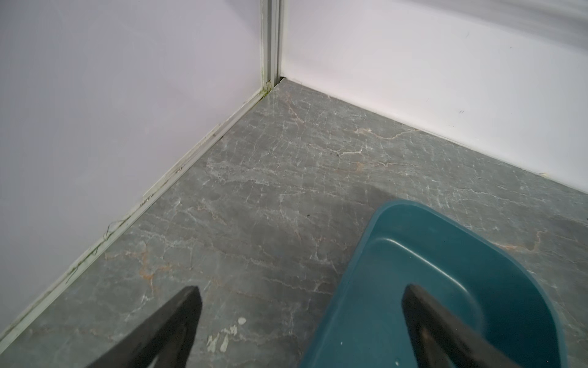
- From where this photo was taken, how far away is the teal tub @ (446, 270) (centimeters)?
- About 24.1 cm.
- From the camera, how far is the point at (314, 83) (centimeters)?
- About 47.2 cm.
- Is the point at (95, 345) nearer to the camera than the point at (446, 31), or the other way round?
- The point at (95, 345).
